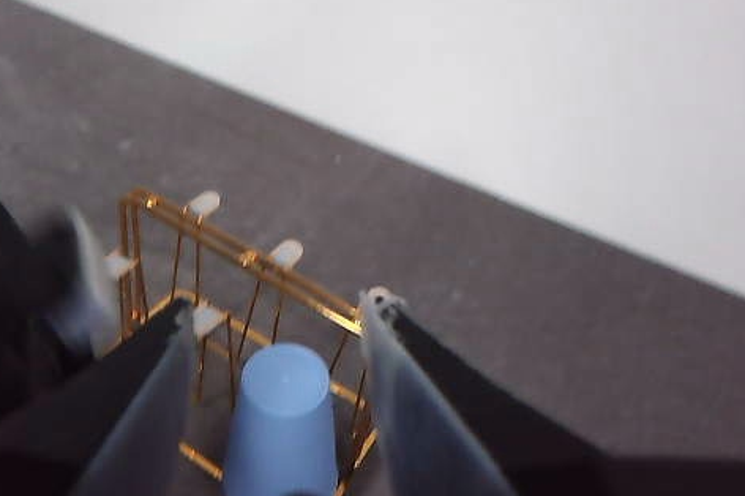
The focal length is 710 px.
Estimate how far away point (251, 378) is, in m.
0.45
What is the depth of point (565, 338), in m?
0.70
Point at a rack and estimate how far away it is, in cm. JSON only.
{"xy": [247, 261], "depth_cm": 48.7}
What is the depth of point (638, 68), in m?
0.71
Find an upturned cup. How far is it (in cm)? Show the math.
Location: (281, 432)
Edges: (229, 433), (335, 426)
Size in the image = √((335 − 229)² + (433 − 426)²) = 106 px
Real size ≈ 7.0 cm
Distance from the camera = focal length × real size ÷ size in the image = 710 × 7.0 ÷ 106 = 46.9 cm
